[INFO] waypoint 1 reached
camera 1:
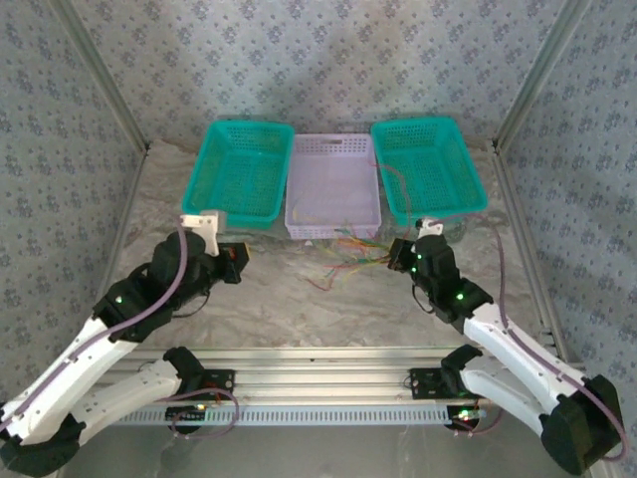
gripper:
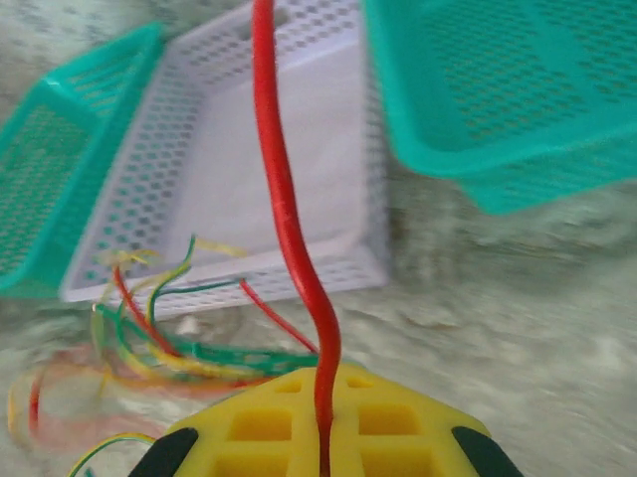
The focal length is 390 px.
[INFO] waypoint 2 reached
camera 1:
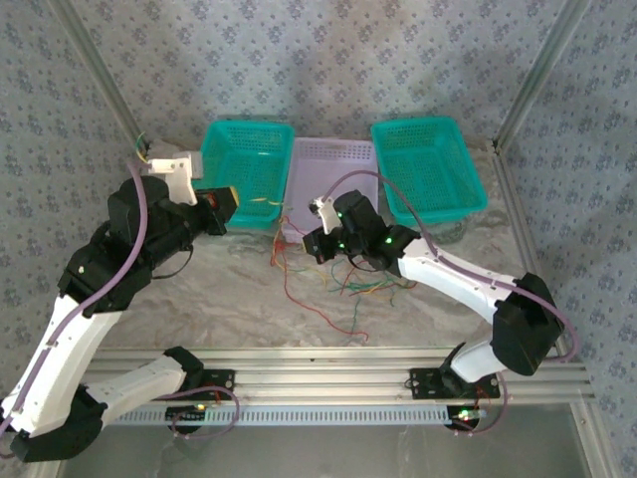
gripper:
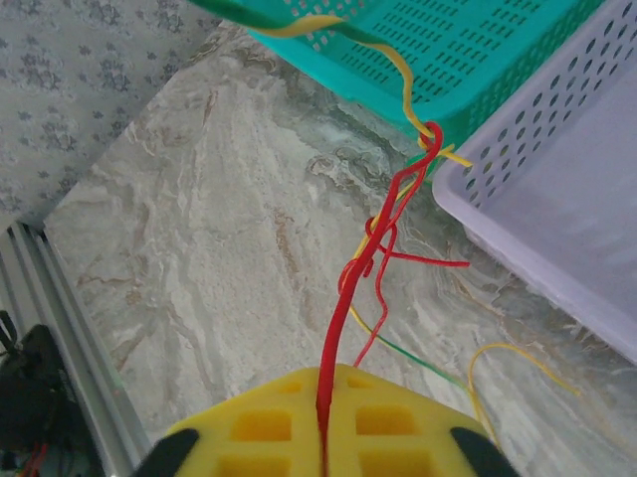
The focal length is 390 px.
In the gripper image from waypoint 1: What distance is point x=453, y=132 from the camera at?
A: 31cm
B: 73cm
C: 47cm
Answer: A
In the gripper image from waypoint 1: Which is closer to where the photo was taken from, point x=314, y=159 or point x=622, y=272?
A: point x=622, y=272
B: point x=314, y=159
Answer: A
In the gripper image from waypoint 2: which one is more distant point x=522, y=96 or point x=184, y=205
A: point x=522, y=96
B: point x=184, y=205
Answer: B
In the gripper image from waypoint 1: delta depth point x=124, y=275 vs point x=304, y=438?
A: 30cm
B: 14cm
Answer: A
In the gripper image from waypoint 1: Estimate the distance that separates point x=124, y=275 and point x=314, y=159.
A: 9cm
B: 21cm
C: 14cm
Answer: B
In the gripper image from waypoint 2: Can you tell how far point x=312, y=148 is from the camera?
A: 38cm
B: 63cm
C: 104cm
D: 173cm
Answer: A
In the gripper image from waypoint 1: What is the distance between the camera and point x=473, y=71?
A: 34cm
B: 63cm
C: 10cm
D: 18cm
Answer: A
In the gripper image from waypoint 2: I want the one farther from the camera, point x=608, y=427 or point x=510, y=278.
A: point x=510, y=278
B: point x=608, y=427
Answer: A
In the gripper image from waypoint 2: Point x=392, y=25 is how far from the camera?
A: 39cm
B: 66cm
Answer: A
